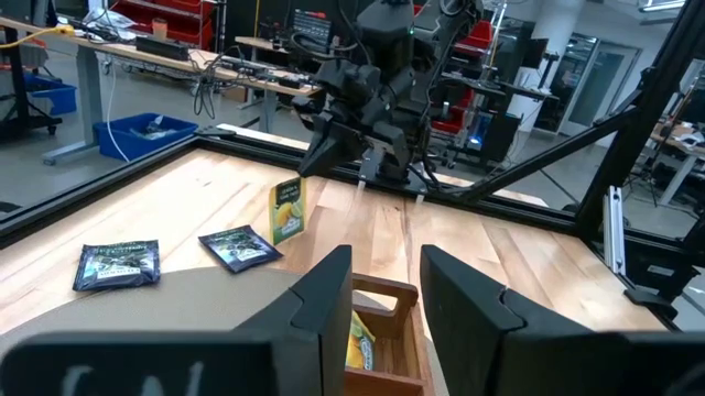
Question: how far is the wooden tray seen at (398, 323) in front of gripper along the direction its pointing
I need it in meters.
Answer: About 0.151m

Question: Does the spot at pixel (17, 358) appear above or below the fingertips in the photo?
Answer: Below

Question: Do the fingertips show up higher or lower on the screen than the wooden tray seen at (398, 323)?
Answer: Higher

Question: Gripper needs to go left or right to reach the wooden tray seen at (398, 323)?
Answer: Right

